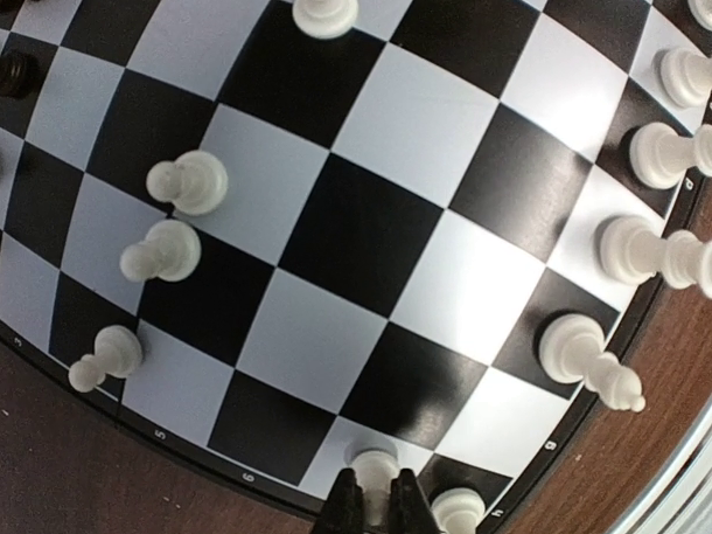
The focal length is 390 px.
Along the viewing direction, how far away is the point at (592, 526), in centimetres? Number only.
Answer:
13.4
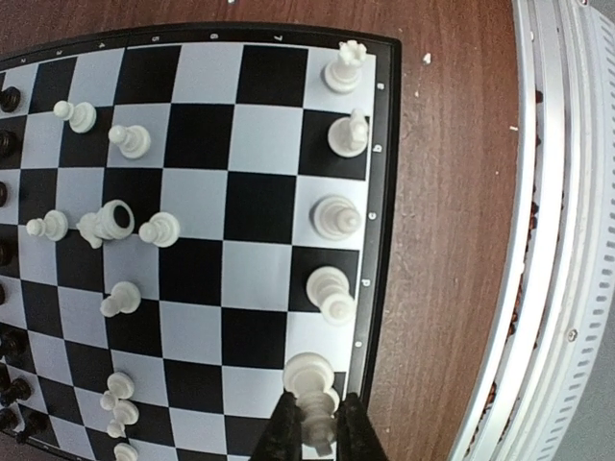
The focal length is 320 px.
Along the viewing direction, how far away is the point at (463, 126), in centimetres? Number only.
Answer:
16.5
